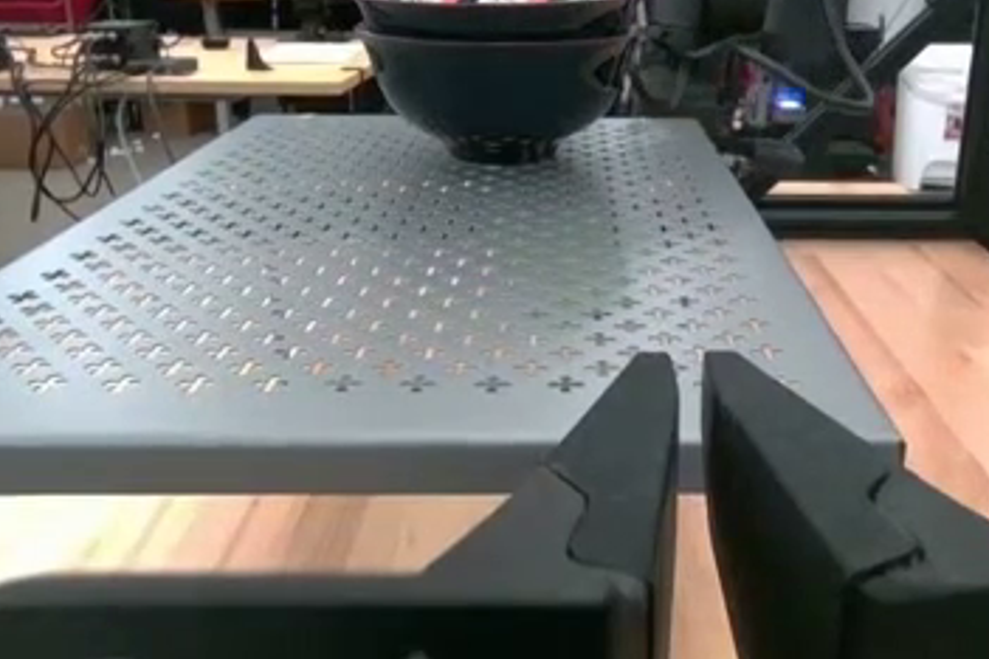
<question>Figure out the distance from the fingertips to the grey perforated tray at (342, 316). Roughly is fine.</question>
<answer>15 cm</answer>
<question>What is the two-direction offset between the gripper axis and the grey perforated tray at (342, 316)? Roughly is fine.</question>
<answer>left by 8 cm and down by 4 cm</answer>
